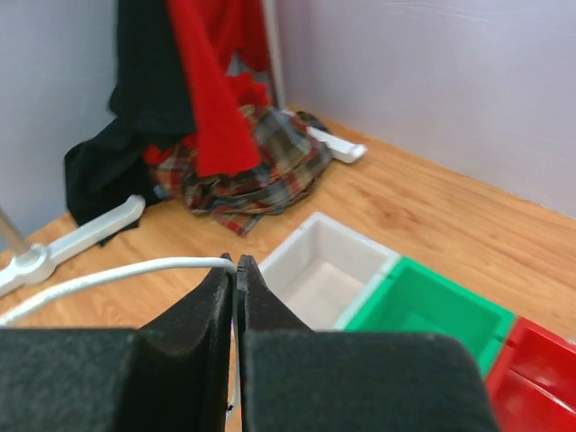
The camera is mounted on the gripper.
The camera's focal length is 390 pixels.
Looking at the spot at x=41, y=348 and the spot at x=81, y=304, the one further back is the spot at x=81, y=304.
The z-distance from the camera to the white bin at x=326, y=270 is 533 mm.
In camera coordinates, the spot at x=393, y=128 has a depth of 692 mm.
